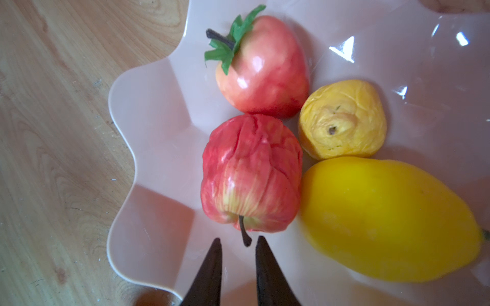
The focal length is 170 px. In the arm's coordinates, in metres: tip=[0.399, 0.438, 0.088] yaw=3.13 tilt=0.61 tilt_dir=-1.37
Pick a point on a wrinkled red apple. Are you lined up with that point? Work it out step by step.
Wrinkled red apple: at (251, 172)
Spot straight below the gripper: (240, 247)
Error right in the image ≈ 0.008 m
Error up in the image ≈ 0.039 m
Image right, in the arm's axes = (cos(yaw), sin(yaw)) = (cos(3.13), sin(3.13)) = (-1.000, 0.012)
Image up, in the arm's axes = (-sin(yaw), cos(yaw)) = (-0.012, -1.000)
Move = error right × image right + error up × image up = 0.008 × (-1.000, 0.012) + 0.039 × (-0.012, -1.000) = (-0.008, -0.039) m
Target = tip + move = (0.399, 0.438) + (-0.008, -0.039) = (0.391, 0.399) m
Length of the move = √((-0.008)² + (-0.039)²) = 0.040 m
Lined up (within 0.02 m)? 0.040 ≥ 0.02, so no
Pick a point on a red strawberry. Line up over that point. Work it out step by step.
Red strawberry: at (262, 69)
Spot straight below the gripper: (240, 247)
Error right in the image ≈ 0.012 m
Error up in the image ≈ 0.094 m
Image right, in the arm's axes = (cos(yaw), sin(yaw)) = (cos(3.13), sin(3.13)) = (-1.000, 0.012)
Image up, in the arm's axes = (-sin(yaw), cos(yaw)) = (-0.012, -1.000)
Move = error right × image right + error up × image up = 0.012 × (-1.000, 0.012) + 0.094 × (-0.012, -1.000) = (-0.013, -0.094) m
Target = tip + move = (0.399, 0.438) + (-0.013, -0.094) = (0.386, 0.344) m
Length of the move = √((-0.013)² + (-0.094)²) = 0.095 m
Lined up already (within 0.02 m)? 0.095 ≥ 0.02, so no
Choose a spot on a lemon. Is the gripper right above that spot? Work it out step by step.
Lemon: at (384, 219)
Spot straight below the gripper: (240, 247)
Error right in the image ≈ 0.069 m
Error up in the image ≈ 0.019 m
Image right, in the arm's axes = (cos(yaw), sin(yaw)) = (cos(3.13), sin(3.13)) = (-1.000, 0.012)
Image up, in the arm's axes = (-sin(yaw), cos(yaw)) = (-0.012, -1.000)
Move = error right × image right + error up × image up = 0.069 × (-1.000, 0.012) + 0.019 × (-0.012, -1.000) = (-0.069, -0.018) m
Target = tip + move = (0.399, 0.438) + (-0.069, -0.018) = (0.330, 0.420) m
Length of the move = √((-0.069)² + (-0.018)²) = 0.071 m
Lined up (within 0.02 m)? 0.071 ≥ 0.02, so no
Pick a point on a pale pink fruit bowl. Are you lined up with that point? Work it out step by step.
Pale pink fruit bowl: at (148, 148)
Spot straight below the gripper: (240, 247)
Error right in the image ≈ -0.072 m
Error up in the image ≈ 0.054 m
Image right, in the arm's axes = (cos(yaw), sin(yaw)) = (cos(3.13), sin(3.13)) = (-1.000, 0.012)
Image up, in the arm's axes = (-sin(yaw), cos(yaw)) = (-0.012, -1.000)
Move = error right × image right + error up × image up = -0.072 × (-1.000, 0.012) + 0.054 × (-0.012, -1.000) = (0.071, -0.055) m
Target = tip + move = (0.399, 0.438) + (0.071, -0.055) = (0.470, 0.383) m
Length of the move = √(0.071² + (-0.055)²) = 0.090 m
Lined up (within 0.02 m)? 0.090 ≥ 0.02, so no
